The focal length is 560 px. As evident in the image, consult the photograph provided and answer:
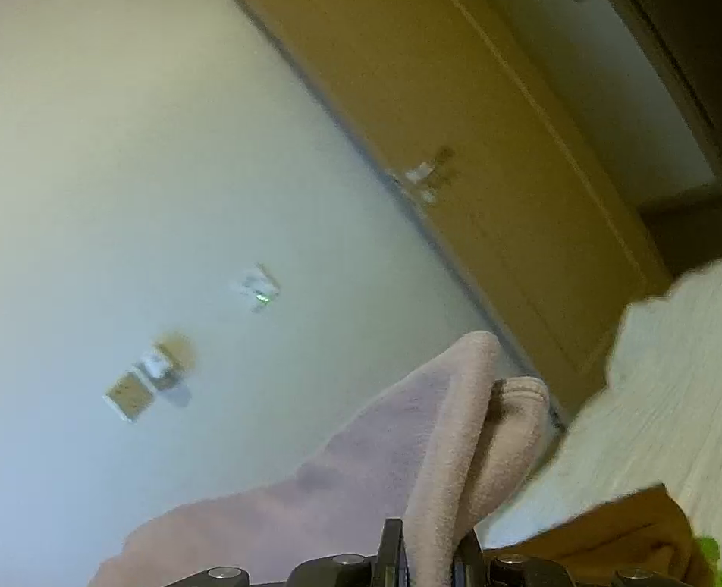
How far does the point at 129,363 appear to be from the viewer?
1.114 metres

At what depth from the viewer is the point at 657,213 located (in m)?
2.088

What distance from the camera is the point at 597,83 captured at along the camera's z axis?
198.9 cm

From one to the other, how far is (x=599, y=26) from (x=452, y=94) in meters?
0.980

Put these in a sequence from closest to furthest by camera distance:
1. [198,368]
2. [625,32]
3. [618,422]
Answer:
[618,422] → [198,368] → [625,32]

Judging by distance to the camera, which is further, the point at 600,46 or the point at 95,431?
the point at 600,46

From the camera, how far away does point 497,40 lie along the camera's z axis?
1.730m

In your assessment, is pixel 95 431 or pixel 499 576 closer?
pixel 499 576

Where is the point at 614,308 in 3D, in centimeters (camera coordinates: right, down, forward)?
(82.1, 2.7, 170.3)

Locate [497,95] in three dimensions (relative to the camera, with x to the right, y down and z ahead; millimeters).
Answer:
(407, -638, 1669)

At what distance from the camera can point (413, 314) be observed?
143.2cm

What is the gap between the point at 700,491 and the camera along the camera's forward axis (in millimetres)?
432

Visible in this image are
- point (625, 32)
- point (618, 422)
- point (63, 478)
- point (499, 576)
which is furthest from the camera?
point (625, 32)

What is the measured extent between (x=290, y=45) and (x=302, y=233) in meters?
0.533

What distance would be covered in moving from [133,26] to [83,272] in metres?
0.683

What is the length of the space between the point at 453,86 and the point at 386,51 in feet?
0.758

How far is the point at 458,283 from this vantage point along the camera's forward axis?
1.509 m

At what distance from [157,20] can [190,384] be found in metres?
0.968

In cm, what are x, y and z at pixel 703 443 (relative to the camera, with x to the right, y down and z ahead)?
(34.6, 14.1, 47.8)

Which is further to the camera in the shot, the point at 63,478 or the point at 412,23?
the point at 412,23

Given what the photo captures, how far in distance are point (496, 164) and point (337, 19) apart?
25.00 inches

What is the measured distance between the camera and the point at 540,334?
5.100 feet

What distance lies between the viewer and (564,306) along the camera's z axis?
1615 mm
